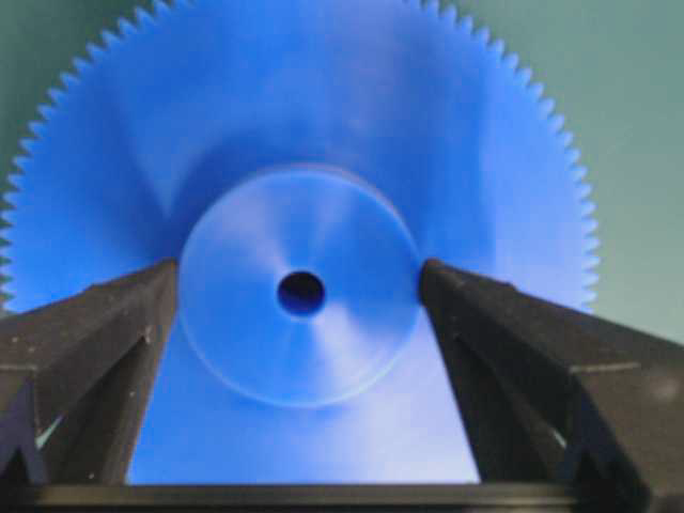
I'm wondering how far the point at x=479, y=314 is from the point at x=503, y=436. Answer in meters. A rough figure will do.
0.02 m.
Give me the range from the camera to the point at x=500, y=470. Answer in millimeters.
124 mm.
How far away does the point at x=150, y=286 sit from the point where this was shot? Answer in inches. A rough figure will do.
6 in.
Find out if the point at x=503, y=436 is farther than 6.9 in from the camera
No.
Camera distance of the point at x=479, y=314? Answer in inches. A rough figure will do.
5 in.
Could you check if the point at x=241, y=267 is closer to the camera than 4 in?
No.
